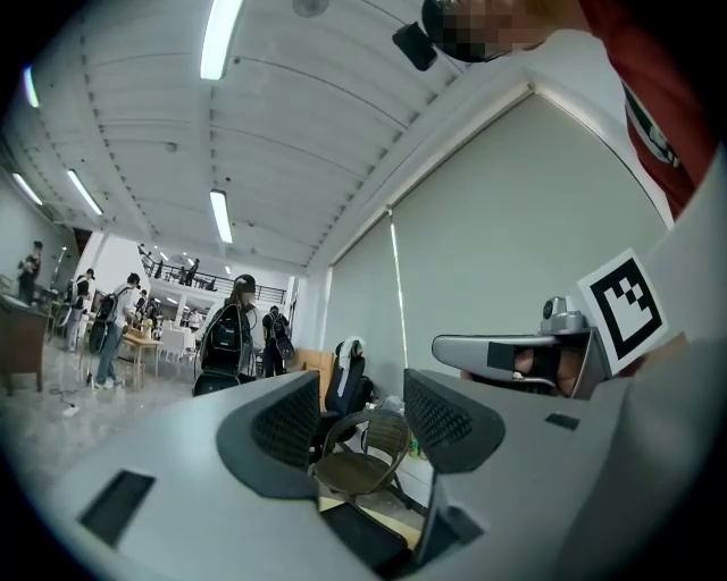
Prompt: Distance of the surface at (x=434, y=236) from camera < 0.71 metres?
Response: no

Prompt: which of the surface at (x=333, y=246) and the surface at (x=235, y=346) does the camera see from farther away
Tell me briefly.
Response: The surface at (x=333, y=246) sits farther back.

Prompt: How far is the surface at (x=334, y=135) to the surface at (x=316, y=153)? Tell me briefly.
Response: I'd say 0.31 metres.

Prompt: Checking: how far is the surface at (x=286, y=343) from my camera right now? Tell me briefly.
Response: Roughly 3.44 metres.

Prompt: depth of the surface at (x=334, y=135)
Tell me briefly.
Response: Estimated at 1.45 metres.

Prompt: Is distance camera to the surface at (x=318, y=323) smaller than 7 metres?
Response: yes

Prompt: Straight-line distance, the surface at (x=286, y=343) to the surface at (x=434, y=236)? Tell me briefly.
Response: Just about 3.47 metres.

